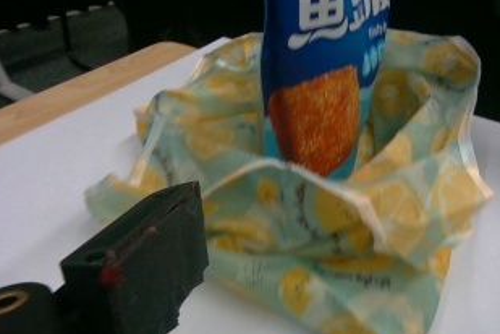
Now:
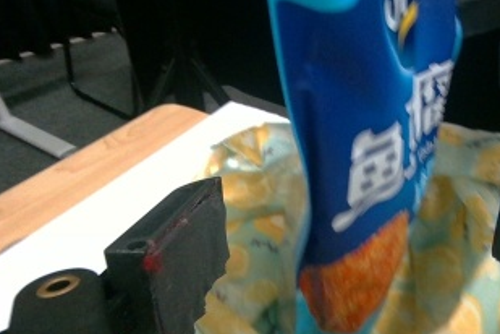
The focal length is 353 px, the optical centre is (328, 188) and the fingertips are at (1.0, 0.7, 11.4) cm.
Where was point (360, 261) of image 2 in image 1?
[316, 97]
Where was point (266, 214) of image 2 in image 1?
[250, 110]
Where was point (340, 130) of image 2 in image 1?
out of view
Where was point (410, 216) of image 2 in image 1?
[359, 77]
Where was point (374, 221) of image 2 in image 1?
[325, 57]
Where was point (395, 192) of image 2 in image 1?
[340, 35]
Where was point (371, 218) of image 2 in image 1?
[321, 52]
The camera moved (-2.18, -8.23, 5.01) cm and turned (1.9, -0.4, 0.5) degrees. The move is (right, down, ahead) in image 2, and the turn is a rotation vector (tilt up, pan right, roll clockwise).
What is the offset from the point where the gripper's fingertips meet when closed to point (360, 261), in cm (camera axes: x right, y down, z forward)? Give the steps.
Match in image 1: (316, 97)
Lens distortion: small
Corrected for the turn = (316, 97) rotated by (-1.9, 0.4, -0.5) degrees = (318, 109)
Disparity in y = 109 - 261 = -152 px
Pixels from centre = 109 - 188 = -79 px
Depth = (focal length * move down - pixels from centre * move ahead) / disparity = (353 * (-8.23) - (-79) * 5.01) / (-152) = (-2905.19 - (-395.79)) / (-152) = -2509.4 / (-152) = 16.5 cm
Right of the camera = (x - centre x) * depth / focal length = (360 - 328) * 16.5 / 353 = 1.5 cm
Down from the camera = (y - centre y) * depth / focal length = (261 - 188) * 16.5 / 353 = 3.4 cm
Offset = (right, down, depth) - fingertips = (1.5, 3.4, 16.5) - (1.0, 0.7, 11.4) = (0.5, 2.7, 5.1) cm
Would the fingertips close on that exact spot? no
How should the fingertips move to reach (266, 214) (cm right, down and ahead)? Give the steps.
Match in image 1: (250, 110)
Lens distortion: small
Corrected for the turn = (250, 110) rotated by (-1.9, 0.4, -0.5) degrees = (252, 123)
Disparity in y = 123 - 214 = -91 px
Pixels from centre = 123 - 188 = -65 px
Depth = (focal length * move down - pixels from centre * move ahead) / disparity = (353 * (-8.23) - (-65) * 5.01) / (-91) = (-2905.19 - (-325.65)) / (-91) = -2579.54 / (-91) = 28.3 cm
Right of the camera = (x - centre x) * depth / focal length = (266 - 328) * 28.3 / 353 = -5.0 cm
Down from the camera = (y - centre y) * depth / focal length = (214 - 188) * 28.3 / 353 = 2.1 cm
Offset = (right, down, depth) - fingertips = (-5.0, 2.1, 28.3) - (1.0, 0.7, 11.4) = (-6.0, 1.4, 16.9) cm
Would the fingertips close on that exact spot? no
